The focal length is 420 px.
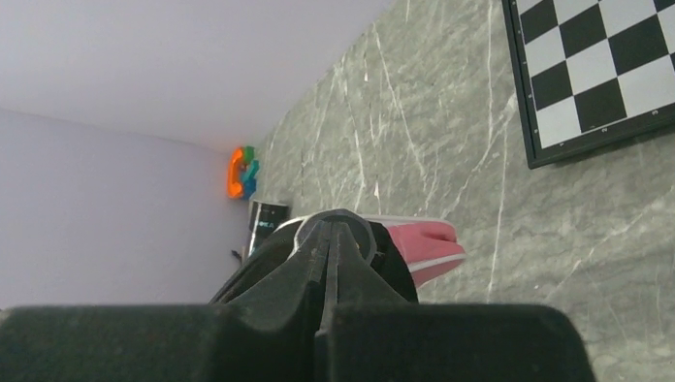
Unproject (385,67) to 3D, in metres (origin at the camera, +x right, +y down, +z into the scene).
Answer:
(0.073, -0.187, 0.628)

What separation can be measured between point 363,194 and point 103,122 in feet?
2.200

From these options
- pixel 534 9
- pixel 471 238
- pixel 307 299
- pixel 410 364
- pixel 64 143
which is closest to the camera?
pixel 410 364

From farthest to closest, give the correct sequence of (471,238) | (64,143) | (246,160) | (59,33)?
(246,160) > (64,143) > (59,33) > (471,238)

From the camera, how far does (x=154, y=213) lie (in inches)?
37.94

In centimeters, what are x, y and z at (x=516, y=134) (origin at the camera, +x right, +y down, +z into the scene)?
(17.9, -5.7, 41.4)

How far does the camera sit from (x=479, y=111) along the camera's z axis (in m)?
0.458

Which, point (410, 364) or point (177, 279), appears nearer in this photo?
point (410, 364)

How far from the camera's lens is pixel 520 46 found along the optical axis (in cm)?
39.9

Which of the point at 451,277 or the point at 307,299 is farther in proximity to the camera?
the point at 451,277

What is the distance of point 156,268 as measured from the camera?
36.54 inches

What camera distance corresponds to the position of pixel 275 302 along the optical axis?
0.078 m

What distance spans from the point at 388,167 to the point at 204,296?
1.950 ft

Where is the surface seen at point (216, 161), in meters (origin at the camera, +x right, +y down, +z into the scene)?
(-0.311, -0.077, 1.091)

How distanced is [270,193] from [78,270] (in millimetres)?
407

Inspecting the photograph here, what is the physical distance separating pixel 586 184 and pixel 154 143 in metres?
0.940

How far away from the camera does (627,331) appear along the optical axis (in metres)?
0.307

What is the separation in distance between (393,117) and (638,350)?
39.2cm

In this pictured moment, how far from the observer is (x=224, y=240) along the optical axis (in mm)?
1032

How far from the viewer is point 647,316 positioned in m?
0.298

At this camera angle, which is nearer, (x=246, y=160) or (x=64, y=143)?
(x=64, y=143)

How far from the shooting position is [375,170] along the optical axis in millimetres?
609

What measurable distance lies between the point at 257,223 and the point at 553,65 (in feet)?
1.925
